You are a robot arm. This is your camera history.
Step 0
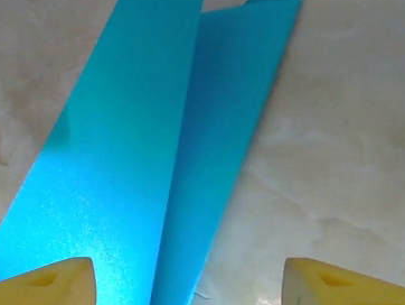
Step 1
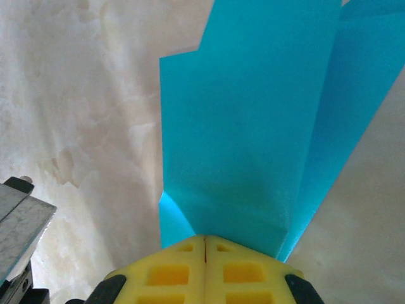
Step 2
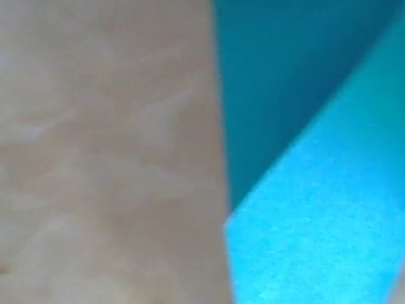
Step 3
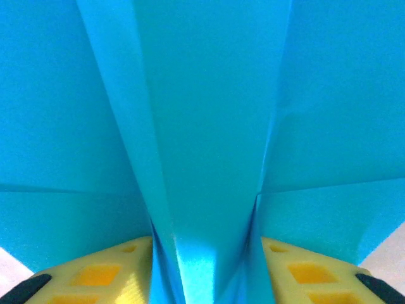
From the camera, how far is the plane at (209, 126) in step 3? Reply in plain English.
The image puts the plane at (209, 126) in step 3 at a depth of 0.061 metres.
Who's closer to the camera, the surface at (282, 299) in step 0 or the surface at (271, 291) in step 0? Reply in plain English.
From the camera's viewpoint, the closer of the surface at (282, 299) in step 0 and the surface at (271, 291) in step 0 is the surface at (282, 299) in step 0.
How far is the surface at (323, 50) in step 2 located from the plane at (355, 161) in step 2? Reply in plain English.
In the real scene, the surface at (323, 50) in step 2 and the plane at (355, 161) in step 2 are separated by 0.030 metres, point to point.
